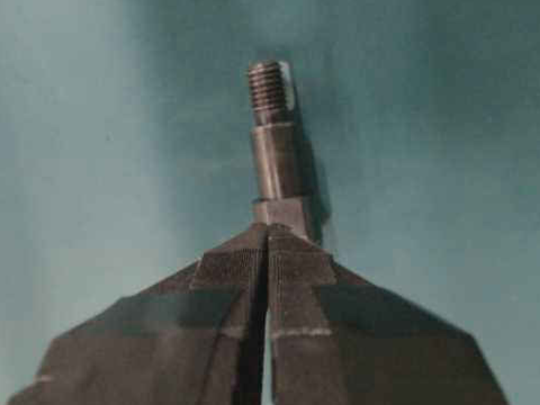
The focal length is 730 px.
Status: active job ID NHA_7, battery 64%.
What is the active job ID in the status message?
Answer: The active job ID is NHA_7.
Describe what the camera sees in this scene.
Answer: A metal part with a threaded end and a smooth, wider section lies on a plain blue-green surface. Two dark gripper fingers come up from the bottom of the view, with their tips close together at the lower end of the part. Nothing else stands out on the surface.
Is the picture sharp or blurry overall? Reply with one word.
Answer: Blurry
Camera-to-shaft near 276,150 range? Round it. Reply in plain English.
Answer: About 0.23 m.
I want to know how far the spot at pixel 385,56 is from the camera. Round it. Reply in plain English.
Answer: 0.24 m or so.
